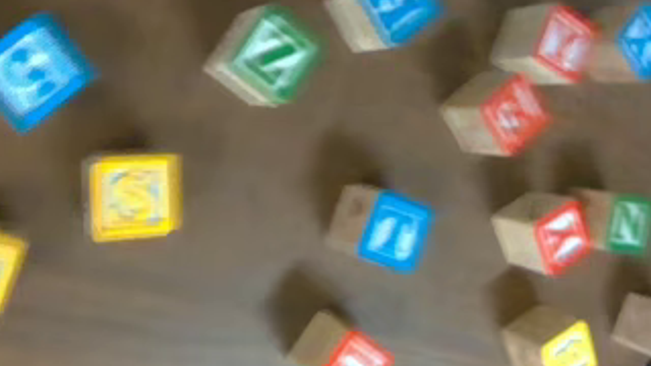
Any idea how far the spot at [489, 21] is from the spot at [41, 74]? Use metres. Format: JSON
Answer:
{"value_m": 0.228}
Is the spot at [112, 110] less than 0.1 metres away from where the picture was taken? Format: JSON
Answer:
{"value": false}
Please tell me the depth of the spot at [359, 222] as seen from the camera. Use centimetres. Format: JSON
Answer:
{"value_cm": 30.3}
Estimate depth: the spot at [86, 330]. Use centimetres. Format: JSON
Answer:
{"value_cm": 27.7}
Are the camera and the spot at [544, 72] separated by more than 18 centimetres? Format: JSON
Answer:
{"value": true}
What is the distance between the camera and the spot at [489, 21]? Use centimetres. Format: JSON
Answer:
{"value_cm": 35.1}
